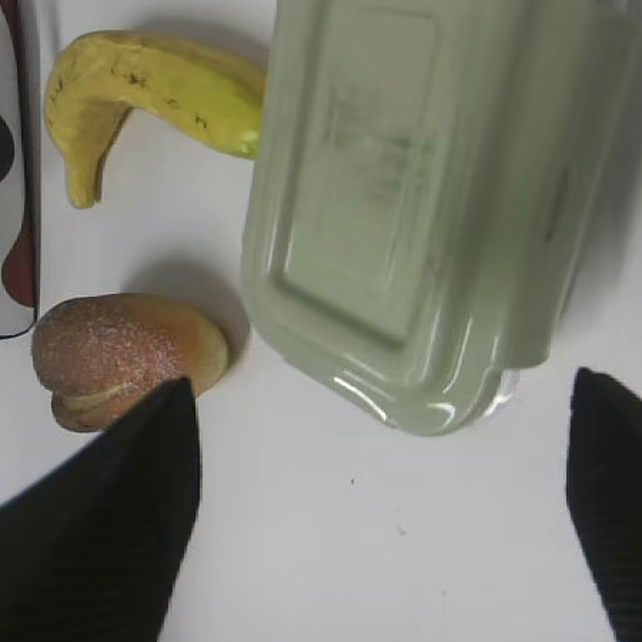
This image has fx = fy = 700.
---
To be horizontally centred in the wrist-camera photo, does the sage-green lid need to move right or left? left
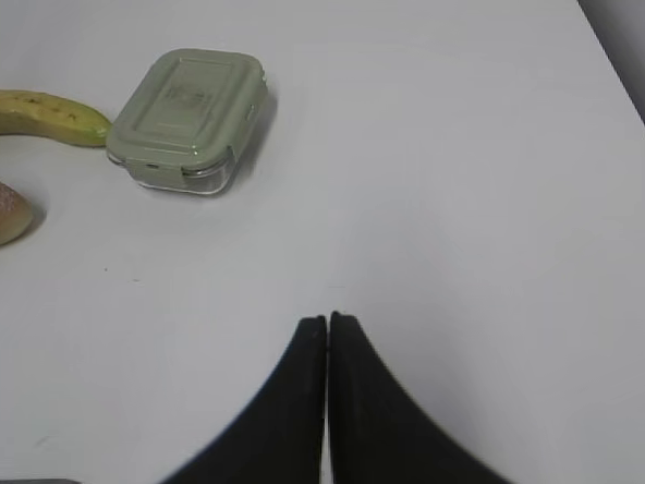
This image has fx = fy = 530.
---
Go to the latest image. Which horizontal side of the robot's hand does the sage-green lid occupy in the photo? left
